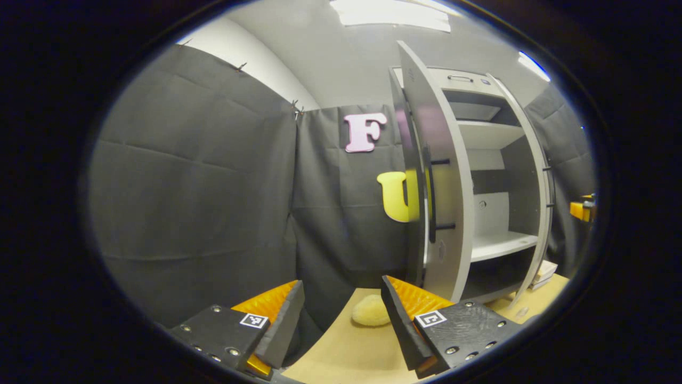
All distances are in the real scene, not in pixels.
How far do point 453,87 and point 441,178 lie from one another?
0.478 metres

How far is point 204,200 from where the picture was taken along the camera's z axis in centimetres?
48.7

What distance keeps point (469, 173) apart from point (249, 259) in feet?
2.684

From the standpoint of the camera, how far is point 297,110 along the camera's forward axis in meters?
1.149

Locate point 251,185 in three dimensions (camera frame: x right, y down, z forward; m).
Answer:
(-0.417, -0.049, 0.720)

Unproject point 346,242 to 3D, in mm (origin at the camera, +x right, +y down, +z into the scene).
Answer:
(35, 302, 912)

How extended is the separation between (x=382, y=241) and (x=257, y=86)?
128.2 cm

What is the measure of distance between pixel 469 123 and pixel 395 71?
344mm

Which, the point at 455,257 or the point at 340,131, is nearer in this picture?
the point at 455,257

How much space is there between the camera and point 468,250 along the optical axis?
0.508 ft

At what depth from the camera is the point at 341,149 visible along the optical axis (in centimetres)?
101.0

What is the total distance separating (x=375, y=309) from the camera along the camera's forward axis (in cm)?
51.5

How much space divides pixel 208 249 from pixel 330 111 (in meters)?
1.201

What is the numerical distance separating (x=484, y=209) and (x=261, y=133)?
3.934ft

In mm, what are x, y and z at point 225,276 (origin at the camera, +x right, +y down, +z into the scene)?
(-464, 372, 494)

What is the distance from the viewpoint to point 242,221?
2.116 ft

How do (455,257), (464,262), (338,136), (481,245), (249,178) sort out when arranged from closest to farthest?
(464,262)
(455,257)
(481,245)
(249,178)
(338,136)

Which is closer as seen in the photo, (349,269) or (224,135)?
(224,135)

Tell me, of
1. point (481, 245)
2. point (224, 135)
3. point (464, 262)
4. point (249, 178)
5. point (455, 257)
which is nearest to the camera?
point (464, 262)

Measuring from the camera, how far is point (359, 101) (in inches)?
103.09

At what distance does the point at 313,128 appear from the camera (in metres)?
1.083

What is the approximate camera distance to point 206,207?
1.619ft

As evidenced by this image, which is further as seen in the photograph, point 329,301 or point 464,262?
point 329,301
